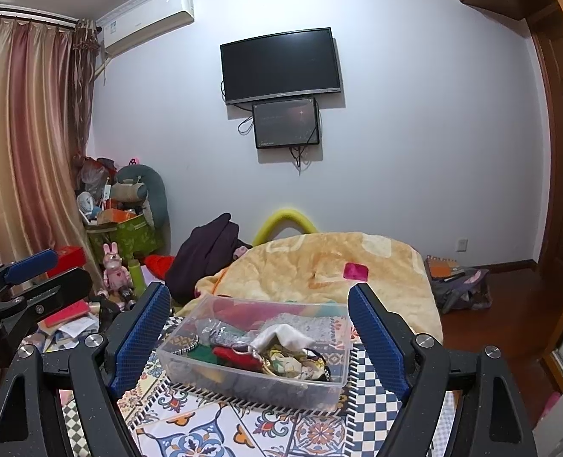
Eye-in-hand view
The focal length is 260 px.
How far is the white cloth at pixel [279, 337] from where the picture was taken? It's about 31 cm away.
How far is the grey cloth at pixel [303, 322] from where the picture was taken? It's about 42 cm away.
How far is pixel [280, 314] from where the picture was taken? It's about 43 cm away.
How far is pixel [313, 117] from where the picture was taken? It's about 146 cm away.
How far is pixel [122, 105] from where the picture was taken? It's about 171 cm away.
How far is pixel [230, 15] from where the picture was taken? It's about 137 cm away.
